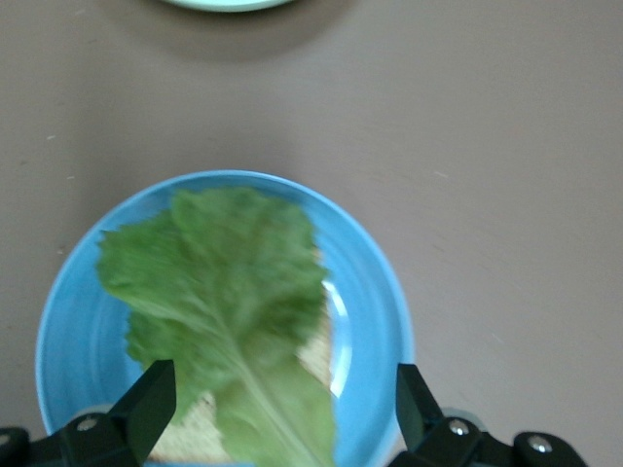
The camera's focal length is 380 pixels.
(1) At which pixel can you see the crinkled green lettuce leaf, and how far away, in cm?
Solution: x=225, y=291, 18.7 cm
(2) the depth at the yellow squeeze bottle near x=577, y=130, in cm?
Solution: Can't see any yellow squeeze bottle.
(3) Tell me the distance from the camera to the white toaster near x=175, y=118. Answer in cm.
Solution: Not in view.
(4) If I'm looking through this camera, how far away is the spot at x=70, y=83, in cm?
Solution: 23.3 cm.
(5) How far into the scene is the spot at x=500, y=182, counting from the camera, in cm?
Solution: 24.2 cm.
